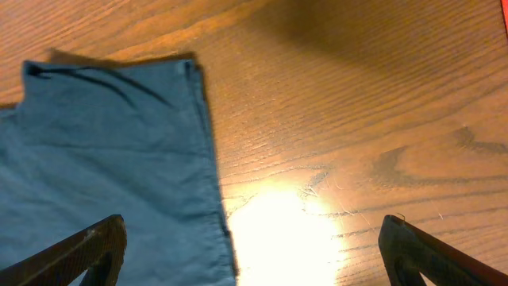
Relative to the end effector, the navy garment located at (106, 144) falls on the left.
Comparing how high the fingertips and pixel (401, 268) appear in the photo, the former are higher.
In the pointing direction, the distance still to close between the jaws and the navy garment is 8.5 inches.
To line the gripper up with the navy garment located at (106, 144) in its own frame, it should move 7.2 inches to the left and 2.5 inches down.
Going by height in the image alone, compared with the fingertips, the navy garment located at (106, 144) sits higher.
